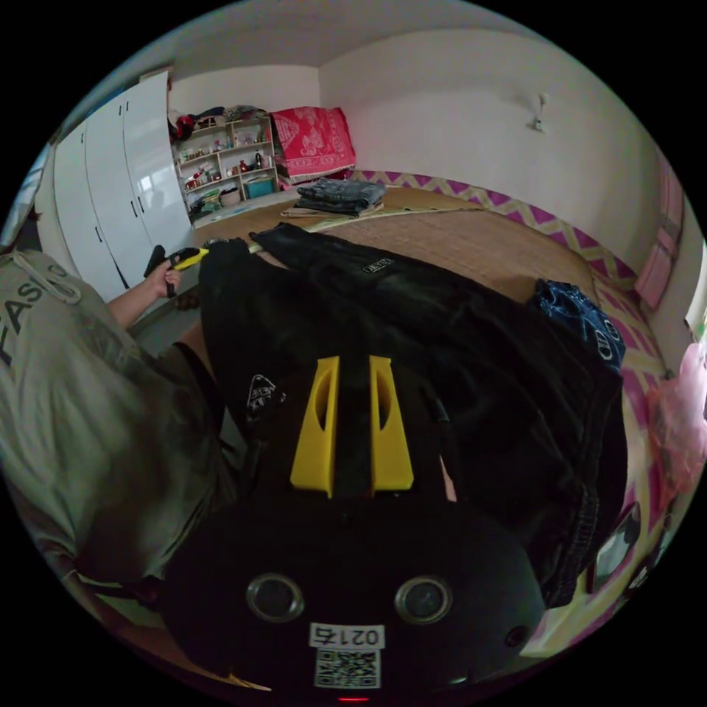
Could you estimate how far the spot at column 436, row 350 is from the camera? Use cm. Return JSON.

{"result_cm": 29.8}

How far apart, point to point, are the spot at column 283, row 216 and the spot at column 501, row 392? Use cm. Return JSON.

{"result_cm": 129.2}

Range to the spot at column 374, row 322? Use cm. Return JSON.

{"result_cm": 36.2}

